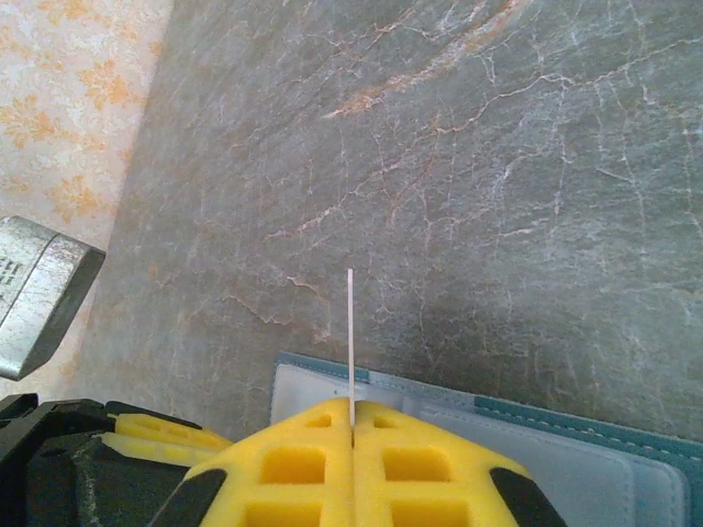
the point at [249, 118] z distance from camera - 27 cm
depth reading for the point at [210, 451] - 15 cm
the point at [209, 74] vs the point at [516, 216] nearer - the point at [516, 216]
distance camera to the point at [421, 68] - 16 cm
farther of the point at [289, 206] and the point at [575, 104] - the point at [289, 206]
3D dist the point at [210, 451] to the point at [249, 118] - 19 cm
